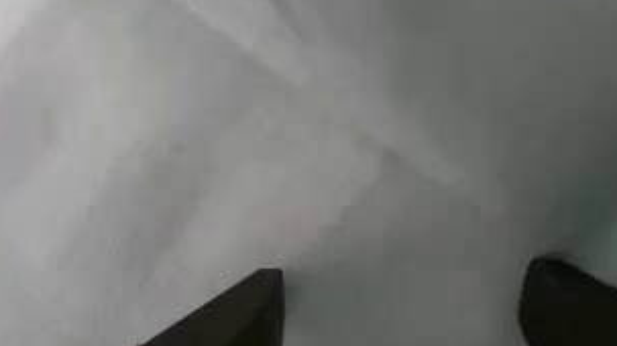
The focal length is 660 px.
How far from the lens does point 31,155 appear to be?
12.3cm

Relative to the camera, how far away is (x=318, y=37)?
11.1 centimetres

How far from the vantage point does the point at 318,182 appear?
0.360 feet

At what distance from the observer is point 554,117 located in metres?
0.099

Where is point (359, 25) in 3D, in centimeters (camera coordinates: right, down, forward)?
(0.8, -2.4, 10.8)

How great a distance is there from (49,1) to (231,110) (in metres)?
0.039

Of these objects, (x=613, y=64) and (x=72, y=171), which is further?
(x=72, y=171)

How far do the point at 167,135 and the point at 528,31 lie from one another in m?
0.063

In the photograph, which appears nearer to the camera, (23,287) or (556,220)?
(556,220)

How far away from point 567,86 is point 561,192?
0.053ft

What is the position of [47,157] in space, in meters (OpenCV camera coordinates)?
(-0.047, -0.003, 0.122)

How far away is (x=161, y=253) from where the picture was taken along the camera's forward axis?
11.9 cm

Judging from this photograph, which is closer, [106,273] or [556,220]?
[556,220]

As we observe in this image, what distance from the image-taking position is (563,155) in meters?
0.099

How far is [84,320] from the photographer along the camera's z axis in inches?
4.77

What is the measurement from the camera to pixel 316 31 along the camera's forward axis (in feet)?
0.364

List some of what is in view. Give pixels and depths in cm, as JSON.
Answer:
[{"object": "napkin", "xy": [473, 58], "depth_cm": 10.3}]
